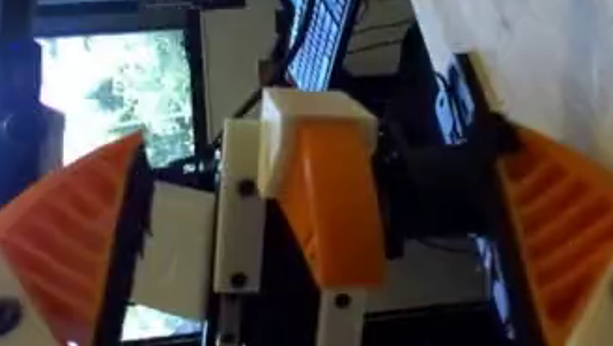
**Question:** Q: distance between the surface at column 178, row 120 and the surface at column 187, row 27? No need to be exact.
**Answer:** Roughly 0.4 m.

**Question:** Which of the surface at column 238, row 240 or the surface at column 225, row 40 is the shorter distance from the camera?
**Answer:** I'd say the surface at column 238, row 240.

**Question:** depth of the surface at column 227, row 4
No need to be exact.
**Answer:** 2.0 m.

